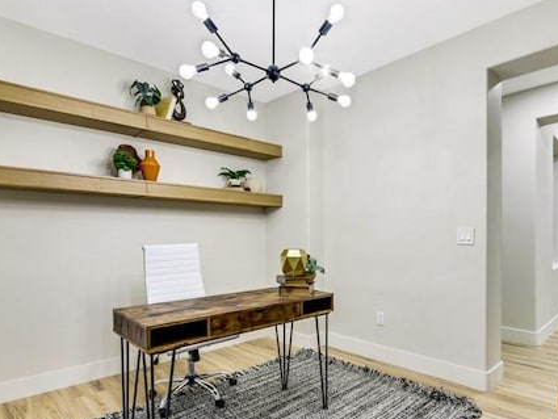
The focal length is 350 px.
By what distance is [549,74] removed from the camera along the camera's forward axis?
3.12 metres

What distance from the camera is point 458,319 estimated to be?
8.41ft

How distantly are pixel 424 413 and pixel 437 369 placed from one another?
65 centimetres

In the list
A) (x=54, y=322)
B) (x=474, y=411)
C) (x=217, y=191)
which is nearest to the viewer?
(x=474, y=411)

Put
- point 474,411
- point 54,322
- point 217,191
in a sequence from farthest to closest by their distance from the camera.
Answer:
point 217,191
point 54,322
point 474,411

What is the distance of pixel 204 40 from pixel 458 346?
3179 mm

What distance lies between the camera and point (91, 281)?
2.95m

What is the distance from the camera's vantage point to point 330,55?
3.08m

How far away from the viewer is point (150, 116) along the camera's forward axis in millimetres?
3098

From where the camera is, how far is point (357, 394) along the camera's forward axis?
2406 mm

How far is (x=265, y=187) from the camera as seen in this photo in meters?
4.19

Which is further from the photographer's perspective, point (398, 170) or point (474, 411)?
point (398, 170)

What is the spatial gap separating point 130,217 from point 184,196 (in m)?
0.50

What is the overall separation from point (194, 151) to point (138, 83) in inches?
31.0

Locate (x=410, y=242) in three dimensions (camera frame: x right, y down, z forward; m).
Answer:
(1.15, 0.29, 2.91)

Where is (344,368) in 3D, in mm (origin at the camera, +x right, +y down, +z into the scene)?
(575, 1369, 2878)

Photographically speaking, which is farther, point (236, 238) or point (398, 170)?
point (236, 238)

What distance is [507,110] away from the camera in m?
3.69

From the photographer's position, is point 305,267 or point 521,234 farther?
point 521,234

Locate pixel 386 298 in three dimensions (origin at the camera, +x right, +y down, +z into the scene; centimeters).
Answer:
(100, 82, 305)

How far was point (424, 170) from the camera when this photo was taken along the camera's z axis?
9.33 ft

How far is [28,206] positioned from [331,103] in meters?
2.78

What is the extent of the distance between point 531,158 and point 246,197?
306cm
